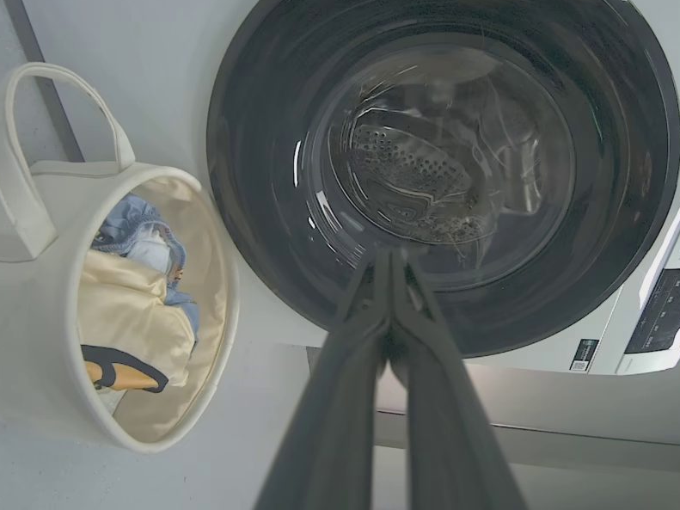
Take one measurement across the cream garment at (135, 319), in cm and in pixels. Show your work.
Actual span ~ 12.2 cm
Opposite edges: (123, 389), (145, 265)
Apparent span = sqrt((145 - 123)**2 + (389 - 265)**2) = 126 px
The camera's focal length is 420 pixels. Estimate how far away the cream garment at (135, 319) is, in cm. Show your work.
Depth = focal length * actual span / apparent span = 420 * 12.2 / 126 = 40.7 cm
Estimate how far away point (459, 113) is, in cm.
46.2
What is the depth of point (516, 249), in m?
0.510
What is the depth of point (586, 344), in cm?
57.8
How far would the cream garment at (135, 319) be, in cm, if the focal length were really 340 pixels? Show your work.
Depth = focal length * actual span / apparent span = 340 * 12.2 / 126 = 32.9 cm
